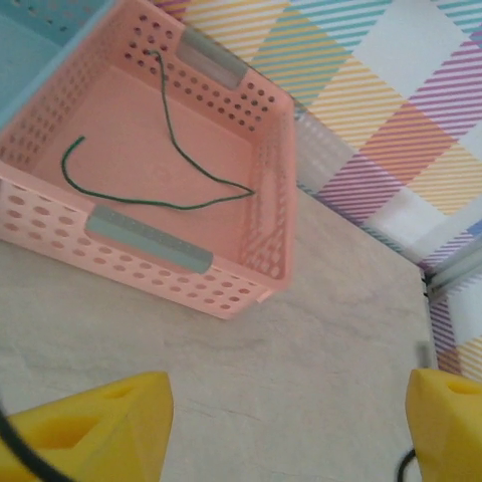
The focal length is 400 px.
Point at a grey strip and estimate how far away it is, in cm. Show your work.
Position in the image: (111, 225)
Endpoints: (90, 215), (211, 264)
Size in the image = √((211 - 90)² + (264 - 215)²) = 131 px
Actual size ≈ 7.8 cm
Depth = focal length · actual size / size in the image = 400 · 7.8 / 131 = 23.8 cm
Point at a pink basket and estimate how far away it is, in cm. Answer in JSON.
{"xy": [217, 258], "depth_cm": 26.7}
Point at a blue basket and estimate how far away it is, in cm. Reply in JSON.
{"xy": [18, 39], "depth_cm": 38.2}
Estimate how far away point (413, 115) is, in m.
0.483
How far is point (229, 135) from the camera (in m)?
0.500
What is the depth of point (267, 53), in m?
0.455
